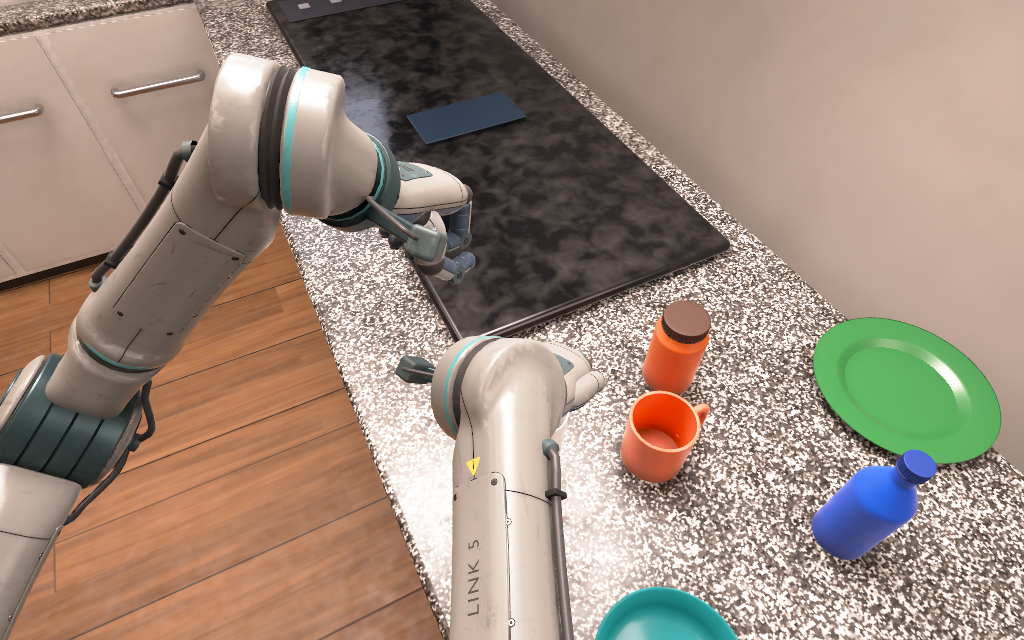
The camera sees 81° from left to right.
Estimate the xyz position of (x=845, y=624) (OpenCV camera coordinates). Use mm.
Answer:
(391, 357, 702)

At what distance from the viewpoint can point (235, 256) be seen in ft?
1.19

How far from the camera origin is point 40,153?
1946mm

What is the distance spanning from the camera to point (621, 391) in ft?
2.98

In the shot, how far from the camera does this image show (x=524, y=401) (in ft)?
1.25

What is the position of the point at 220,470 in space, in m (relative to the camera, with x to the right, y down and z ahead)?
(-0.869, 0.448, 1.784)

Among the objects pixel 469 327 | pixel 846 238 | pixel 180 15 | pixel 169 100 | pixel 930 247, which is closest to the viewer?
pixel 469 327

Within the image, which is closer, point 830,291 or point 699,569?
point 699,569

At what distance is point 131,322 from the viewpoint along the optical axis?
0.40 metres

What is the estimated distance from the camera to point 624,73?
1832mm

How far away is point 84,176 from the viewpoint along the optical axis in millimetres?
2055

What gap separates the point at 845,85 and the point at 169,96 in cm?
200.3

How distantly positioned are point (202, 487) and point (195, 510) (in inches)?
2.73

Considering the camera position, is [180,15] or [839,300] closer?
[839,300]

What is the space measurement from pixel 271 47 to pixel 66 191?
1.05 meters

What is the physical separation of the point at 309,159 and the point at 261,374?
1877 millimetres

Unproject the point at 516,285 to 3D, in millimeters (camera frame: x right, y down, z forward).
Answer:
(8, -58, 1008)

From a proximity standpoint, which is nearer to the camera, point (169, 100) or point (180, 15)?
point (180, 15)

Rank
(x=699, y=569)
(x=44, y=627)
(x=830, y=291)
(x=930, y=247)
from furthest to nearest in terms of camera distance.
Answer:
(x=44, y=627), (x=830, y=291), (x=930, y=247), (x=699, y=569)

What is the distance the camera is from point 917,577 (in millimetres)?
737

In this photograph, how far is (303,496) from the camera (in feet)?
5.69

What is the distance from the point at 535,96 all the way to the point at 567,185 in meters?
0.34

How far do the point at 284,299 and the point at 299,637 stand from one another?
1.18 metres
